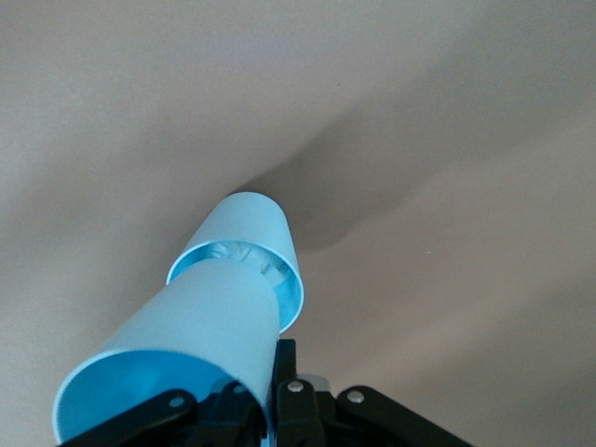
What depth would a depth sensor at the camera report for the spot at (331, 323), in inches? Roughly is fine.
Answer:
13
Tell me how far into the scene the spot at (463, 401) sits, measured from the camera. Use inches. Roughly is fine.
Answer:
15
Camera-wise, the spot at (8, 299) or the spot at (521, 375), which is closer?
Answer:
spot at (8, 299)
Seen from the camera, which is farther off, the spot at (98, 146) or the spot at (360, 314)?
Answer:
spot at (360, 314)
